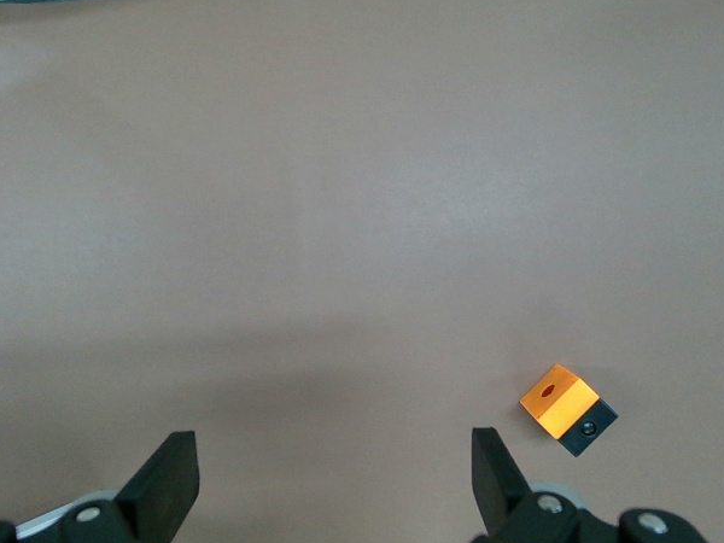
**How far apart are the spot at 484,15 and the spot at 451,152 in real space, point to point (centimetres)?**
about 18.3 cm

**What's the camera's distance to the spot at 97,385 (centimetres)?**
about 64.8 cm

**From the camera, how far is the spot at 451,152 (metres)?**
about 0.611 m

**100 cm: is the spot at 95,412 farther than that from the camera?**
no

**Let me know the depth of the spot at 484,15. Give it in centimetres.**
about 59.9 cm

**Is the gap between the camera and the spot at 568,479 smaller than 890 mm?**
yes

